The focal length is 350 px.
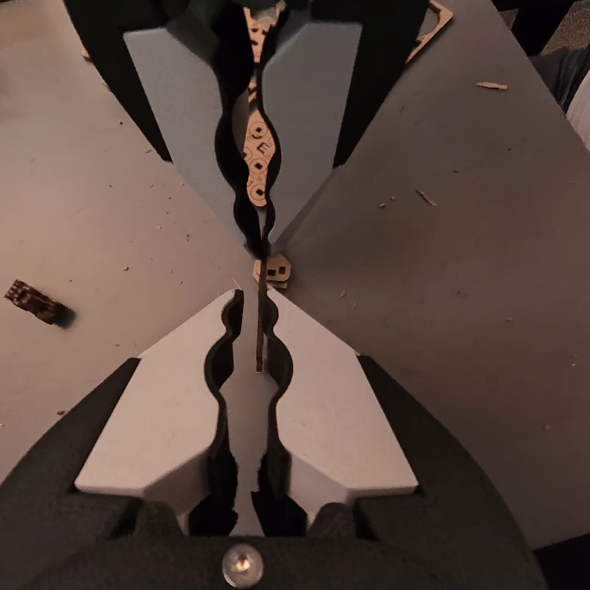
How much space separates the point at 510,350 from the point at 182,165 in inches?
6.85

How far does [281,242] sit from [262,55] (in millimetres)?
75

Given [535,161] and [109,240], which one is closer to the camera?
[109,240]

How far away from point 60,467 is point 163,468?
0.02 meters

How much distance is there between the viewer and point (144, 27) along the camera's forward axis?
0.10 metres

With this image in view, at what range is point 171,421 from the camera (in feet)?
0.24

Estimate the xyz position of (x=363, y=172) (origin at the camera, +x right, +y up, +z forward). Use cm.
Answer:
(3.6, 6.8, 21.3)

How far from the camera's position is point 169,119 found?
115 millimetres

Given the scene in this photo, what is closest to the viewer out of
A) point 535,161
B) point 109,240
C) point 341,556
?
point 341,556

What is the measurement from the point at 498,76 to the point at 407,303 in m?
0.15

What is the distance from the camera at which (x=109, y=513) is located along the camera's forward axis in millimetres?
54

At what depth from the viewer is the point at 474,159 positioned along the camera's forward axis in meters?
0.22

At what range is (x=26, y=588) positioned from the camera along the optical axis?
0.133 feet

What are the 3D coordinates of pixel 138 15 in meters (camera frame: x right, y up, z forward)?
(-0.042, 0.073, 0.094)

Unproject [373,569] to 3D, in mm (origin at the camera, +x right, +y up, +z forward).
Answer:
(11, -39, 48)

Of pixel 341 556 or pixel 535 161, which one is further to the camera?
pixel 535 161

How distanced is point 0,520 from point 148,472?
25 mm

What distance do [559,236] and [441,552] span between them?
20.1 centimetres

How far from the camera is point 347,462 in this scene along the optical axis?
0.221ft

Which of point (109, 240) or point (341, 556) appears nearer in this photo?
point (341, 556)

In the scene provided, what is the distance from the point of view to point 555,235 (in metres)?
0.21

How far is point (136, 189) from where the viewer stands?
0.666 feet

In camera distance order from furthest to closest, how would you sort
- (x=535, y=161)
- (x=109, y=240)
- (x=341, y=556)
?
(x=535, y=161), (x=109, y=240), (x=341, y=556)
